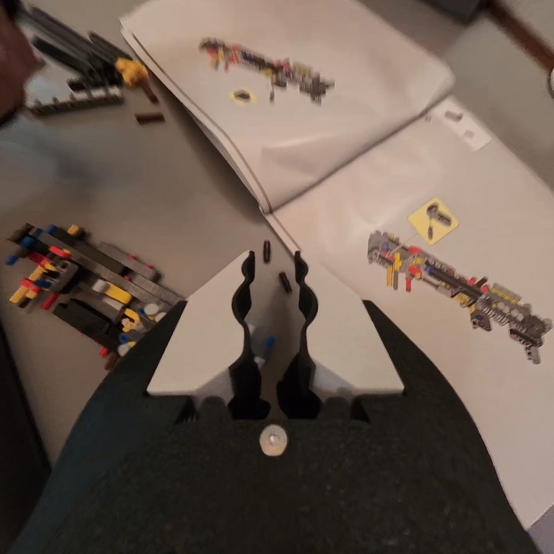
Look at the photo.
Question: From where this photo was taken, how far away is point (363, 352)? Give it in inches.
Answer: 3in

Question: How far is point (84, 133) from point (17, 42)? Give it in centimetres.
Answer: 10cm

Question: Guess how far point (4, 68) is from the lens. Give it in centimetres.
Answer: 12cm

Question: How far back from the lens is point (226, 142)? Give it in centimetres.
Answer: 17cm

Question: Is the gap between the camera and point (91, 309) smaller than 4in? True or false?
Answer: False

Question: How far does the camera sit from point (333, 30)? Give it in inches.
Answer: 9in

